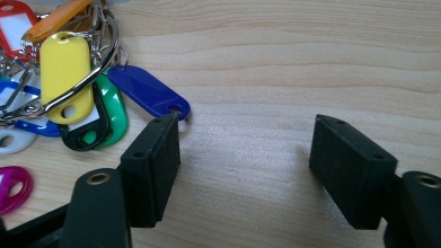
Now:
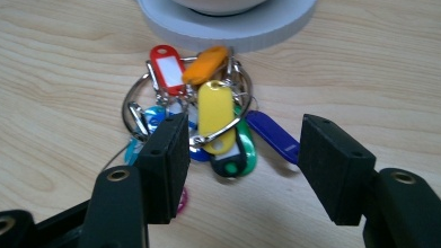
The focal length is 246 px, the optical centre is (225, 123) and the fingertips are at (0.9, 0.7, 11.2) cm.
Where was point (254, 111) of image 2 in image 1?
[123, 65]
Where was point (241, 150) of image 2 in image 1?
[102, 114]
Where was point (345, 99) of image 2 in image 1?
[240, 40]
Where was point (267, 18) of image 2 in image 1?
out of view
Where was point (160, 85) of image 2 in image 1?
[1, 49]
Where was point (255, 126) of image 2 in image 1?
[122, 84]
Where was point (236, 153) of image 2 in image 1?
[95, 119]
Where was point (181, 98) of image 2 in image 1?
[28, 62]
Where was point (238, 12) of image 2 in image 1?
out of view
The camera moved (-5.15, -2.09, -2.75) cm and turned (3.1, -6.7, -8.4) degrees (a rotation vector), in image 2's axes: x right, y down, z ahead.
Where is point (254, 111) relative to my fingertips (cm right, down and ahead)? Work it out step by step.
Match in image 1: (123, 65)
Lens distortion: small
Corrected for the turn = (123, 65) rotated by (-3.1, 6.7, 8.4) degrees = (164, 69)
Parallax in x = 164 - 254 = -90 px
Pixels from centre = 164 - 225 = -61 px
Depth = (focal length × move right - pixels from centre × move ahead) / parallax = (246 × (-5.15) - (-61) × (-2.75)) / (-90) = (-1266.9 - 167.75) / (-90) = -1434.65 / (-90) = 15.9 cm
Right of the camera = (x - centre x) × depth / focal length = (254 - 225) × 15.9 / 246 = 1.9 cm
Down from the camera = (y - centre y) × depth / focal length = (111 - 123) × 15.9 / 246 = -0.8 cm
From the fingertips = (right, down, depth) - fingertips = (1.9, -0.8, 15.9) - (0.9, 0.7, 11.2) = (1.0, -1.5, 4.7) cm
Between the fingers? no
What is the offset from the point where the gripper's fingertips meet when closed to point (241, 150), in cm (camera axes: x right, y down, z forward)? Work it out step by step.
Match in image 1: (102, 114)
Lens distortion: small
Corrected for the turn = (102, 114) rotated by (-3.1, 6.7, 8.4) degrees = (138, 112)
Parallax in x = 138 - 241 = -103 px
Pixels from centre = 138 - 225 = -87 px
Depth = (focal length × move right - pixels from centre × move ahead) / parallax = (246 × (-5.15) - (-87) × (-2.75)) / (-103) = (-1266.9 - 239.25) / (-103) = -1506.15 / (-103) = 14.6 cm
Right of the camera = (x - centre x) × depth / focal length = (241 - 225) × 14.6 / 246 = 0.9 cm
Down from the camera = (y - centre y) × depth / focal length = (150 - 123) × 14.6 / 246 = 1.6 cm
From the fingertips = (right, down, depth) - fingertips = (0.9, 1.6, 14.6) - (0.9, 0.7, 11.2) = (0.0, 0.9, 3.4) cm
Between the fingers? no
